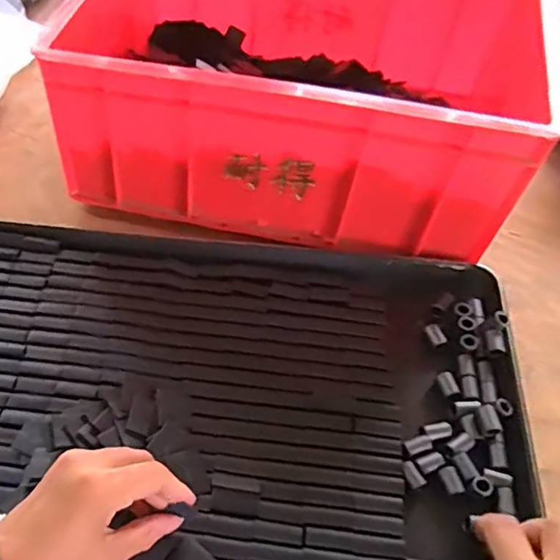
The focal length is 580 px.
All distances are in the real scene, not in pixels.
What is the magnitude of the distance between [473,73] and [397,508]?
52.9 centimetres

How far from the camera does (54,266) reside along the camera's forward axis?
50.6 cm

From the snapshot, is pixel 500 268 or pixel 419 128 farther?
pixel 500 268

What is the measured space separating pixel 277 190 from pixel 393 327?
15.6 cm

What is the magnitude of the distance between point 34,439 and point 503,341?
368 millimetres

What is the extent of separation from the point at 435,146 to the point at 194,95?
186 mm

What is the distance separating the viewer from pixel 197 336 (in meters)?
0.482

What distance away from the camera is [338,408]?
1.460 ft

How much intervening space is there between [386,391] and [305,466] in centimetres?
9.3

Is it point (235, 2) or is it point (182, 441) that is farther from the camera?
point (235, 2)

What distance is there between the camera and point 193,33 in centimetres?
72.9

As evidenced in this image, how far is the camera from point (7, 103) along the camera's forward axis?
678 millimetres

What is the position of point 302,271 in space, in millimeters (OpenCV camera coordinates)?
(16, -3, 534)

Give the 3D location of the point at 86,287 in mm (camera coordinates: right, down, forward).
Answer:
(-170, 7, 498)

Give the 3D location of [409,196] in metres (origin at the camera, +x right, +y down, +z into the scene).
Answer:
(0.101, -0.062, 0.529)

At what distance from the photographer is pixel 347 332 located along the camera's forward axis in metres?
0.500

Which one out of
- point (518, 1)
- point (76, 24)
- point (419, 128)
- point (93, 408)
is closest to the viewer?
point (93, 408)

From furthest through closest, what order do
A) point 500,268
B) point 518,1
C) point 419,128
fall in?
point 518,1 > point 500,268 > point 419,128

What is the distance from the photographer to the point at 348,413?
1.452 feet

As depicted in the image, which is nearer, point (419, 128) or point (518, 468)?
point (518, 468)

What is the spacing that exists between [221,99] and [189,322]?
0.173 m

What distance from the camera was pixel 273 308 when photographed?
512mm

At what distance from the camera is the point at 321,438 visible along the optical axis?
42.5 cm
